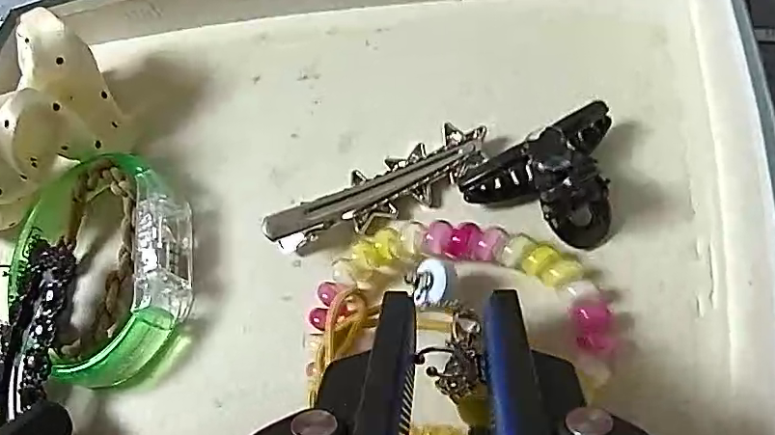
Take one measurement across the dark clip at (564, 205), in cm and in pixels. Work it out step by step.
True size ≈ 3.1 cm
Edges: (528, 139), (588, 248)
Size in pixels = √((588 − 528)² + (248 − 139)²) = 124 px
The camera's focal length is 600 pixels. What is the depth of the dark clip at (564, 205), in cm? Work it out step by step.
Depth = focal length × true size ÷ size in pixels = 600 × 3.1 ÷ 124 = 15.0 cm
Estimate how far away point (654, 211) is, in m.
0.145
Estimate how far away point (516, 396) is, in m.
0.081
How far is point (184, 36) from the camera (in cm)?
21.7
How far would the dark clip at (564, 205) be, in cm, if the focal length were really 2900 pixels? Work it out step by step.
Depth = focal length × true size ÷ size in pixels = 2900 × 3.1 ÷ 124 = 72.5 cm
